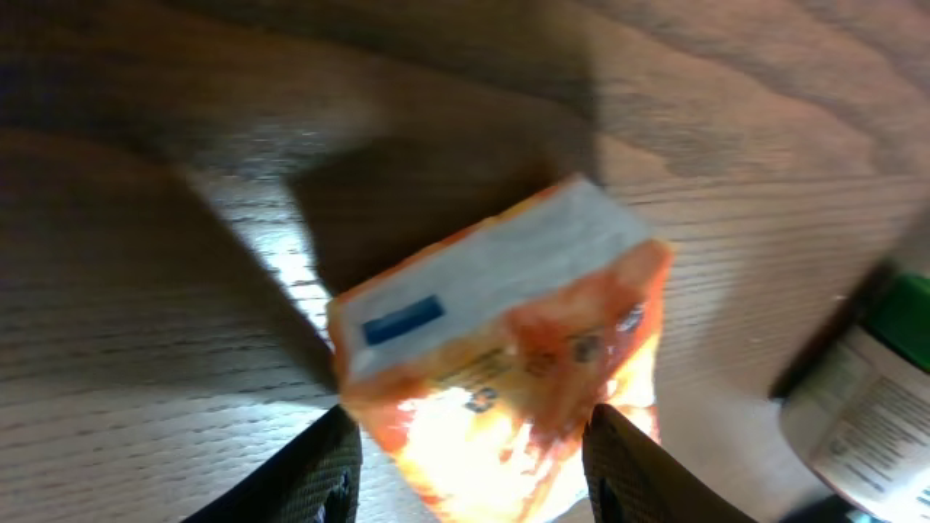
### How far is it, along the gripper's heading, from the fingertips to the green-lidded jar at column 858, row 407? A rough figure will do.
Approx. 0.07 meters.

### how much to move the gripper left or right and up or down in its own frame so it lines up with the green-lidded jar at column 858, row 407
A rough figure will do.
Right: 0.15 meters and down: 0.06 meters.

